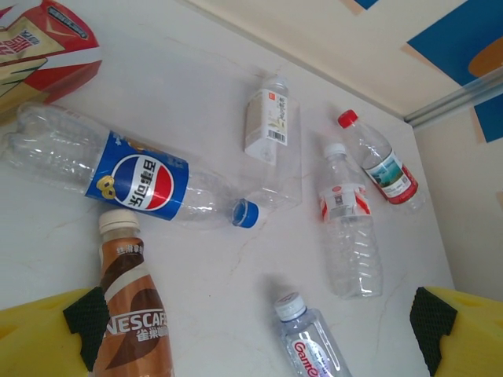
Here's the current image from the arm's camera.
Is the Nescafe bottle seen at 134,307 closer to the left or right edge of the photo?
Left
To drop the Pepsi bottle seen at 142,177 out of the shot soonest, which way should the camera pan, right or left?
Right
